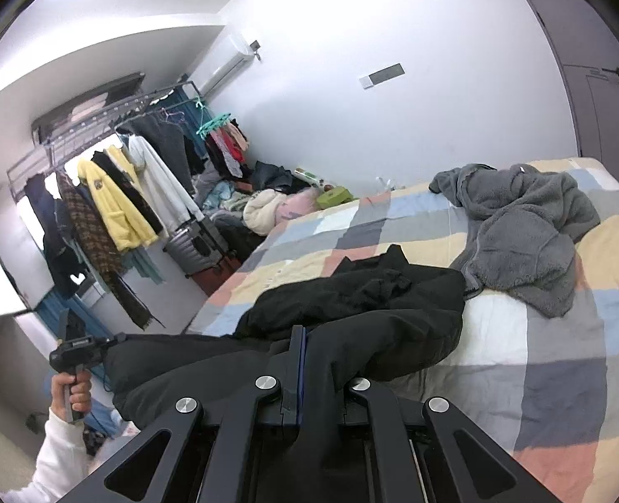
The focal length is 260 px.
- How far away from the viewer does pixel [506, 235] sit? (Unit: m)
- 0.423m
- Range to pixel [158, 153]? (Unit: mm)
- 1387mm
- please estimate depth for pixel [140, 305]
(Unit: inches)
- 48.9in
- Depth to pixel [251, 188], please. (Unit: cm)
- 216.4cm
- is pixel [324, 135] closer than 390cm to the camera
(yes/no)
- Yes
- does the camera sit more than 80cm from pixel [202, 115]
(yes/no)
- Yes
